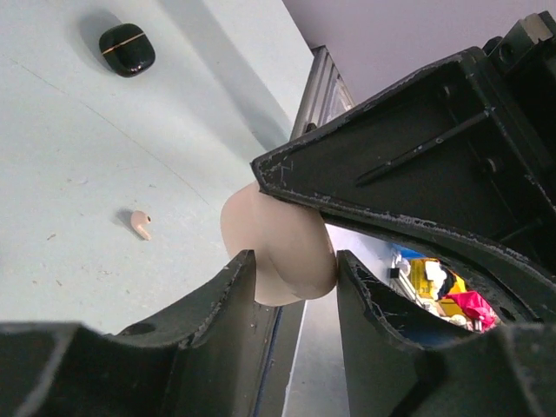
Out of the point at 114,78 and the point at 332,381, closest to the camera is the point at 114,78.
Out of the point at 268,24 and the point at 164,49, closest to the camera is the point at 164,49.
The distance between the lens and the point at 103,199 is 34.9 cm.
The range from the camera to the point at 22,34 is 30.8 cm.
